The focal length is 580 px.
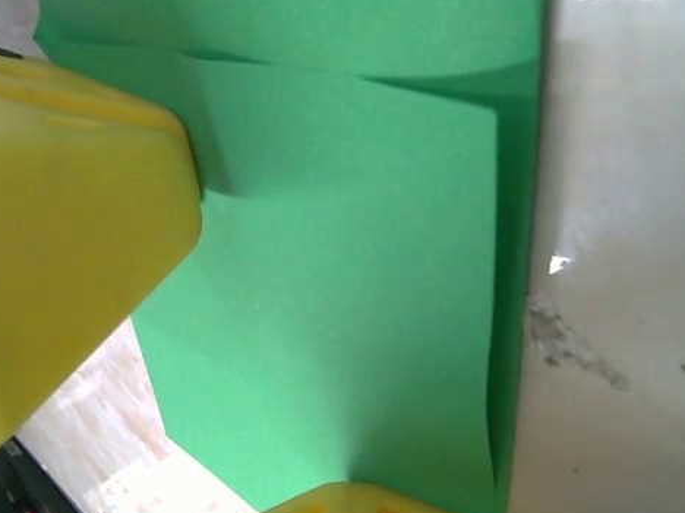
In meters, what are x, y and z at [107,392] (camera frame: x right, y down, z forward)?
(-0.070, 0.041, 0.170)

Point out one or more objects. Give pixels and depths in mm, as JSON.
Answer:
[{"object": "paper", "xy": [338, 260], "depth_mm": 71}]

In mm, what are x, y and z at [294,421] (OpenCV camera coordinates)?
(-8, 27, 93)

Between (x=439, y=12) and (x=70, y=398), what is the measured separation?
20.4 cm

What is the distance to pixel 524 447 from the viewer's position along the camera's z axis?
60 mm

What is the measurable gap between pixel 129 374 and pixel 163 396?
0.021 meters

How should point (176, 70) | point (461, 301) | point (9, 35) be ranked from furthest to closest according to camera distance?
point (9, 35)
point (176, 70)
point (461, 301)

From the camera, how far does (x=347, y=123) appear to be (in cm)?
6.2

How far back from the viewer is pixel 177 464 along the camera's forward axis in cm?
15.0

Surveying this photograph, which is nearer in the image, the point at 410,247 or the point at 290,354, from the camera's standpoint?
the point at 410,247

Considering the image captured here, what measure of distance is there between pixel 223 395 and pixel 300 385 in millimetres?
28

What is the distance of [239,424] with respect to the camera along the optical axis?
0.109 meters

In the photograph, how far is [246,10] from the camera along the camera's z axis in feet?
0.218

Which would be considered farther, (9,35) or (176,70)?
(9,35)

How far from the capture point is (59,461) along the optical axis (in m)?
0.278

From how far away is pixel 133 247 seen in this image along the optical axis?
0.233 ft

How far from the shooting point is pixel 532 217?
1.99 inches

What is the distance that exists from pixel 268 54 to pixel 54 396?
206mm
